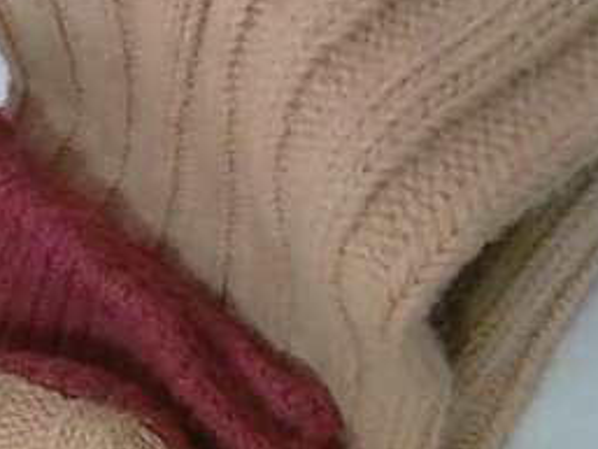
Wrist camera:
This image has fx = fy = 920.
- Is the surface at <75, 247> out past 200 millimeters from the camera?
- No
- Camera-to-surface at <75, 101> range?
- 103 millimeters
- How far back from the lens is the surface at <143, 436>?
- 83 millimeters
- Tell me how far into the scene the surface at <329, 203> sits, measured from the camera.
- 80 millimeters
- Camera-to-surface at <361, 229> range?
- 79 millimeters
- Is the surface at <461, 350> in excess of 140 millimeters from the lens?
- No
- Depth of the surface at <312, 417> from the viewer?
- 88 millimeters
